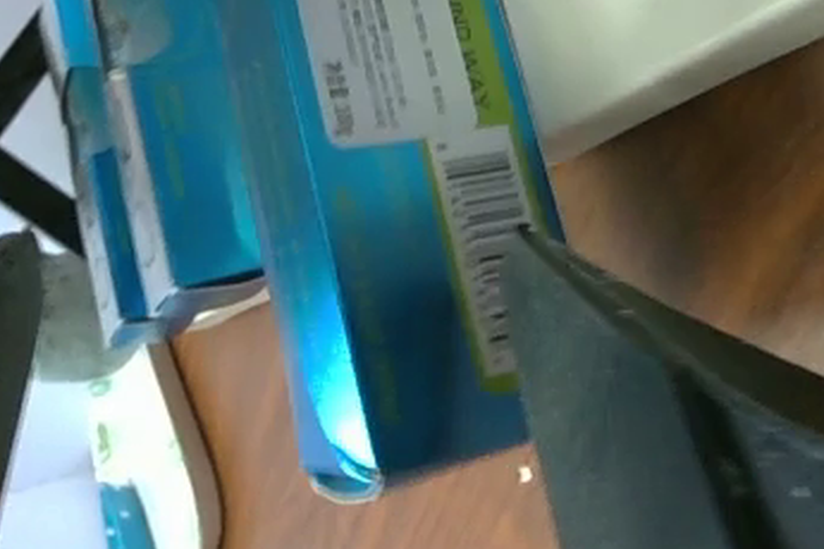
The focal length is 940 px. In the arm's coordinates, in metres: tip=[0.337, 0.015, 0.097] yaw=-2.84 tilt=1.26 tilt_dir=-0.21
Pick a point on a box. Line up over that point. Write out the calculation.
Box: pixel (395, 170)
Going straight down, the gripper lands at: (701, 172)
Offset right in the image: about -0.013 m
Offset up in the image: about 0.004 m
Image right, in the arm's axes = (cos(yaw), sin(yaw)) = (cos(-2.84), sin(-2.84)) = (-0.955, -0.297)
Image up, in the arm's axes = (-sin(yaw), cos(yaw)) = (0.297, -0.955)
Move = offset right * image right + offset up * image up = -0.013 * (-0.955, -0.297) + 0.004 * (0.297, -0.955) = (0.014, 0.000) m
Goal = tip + move = (0.337, 0.015) + (0.014, 0.000) = (0.351, 0.015) m
Distance to move = sqrt(0.014^2 + 0.000^2) = 0.014 m
Already lined up (within 0.02 m)? 0.014 < 0.02, so yes
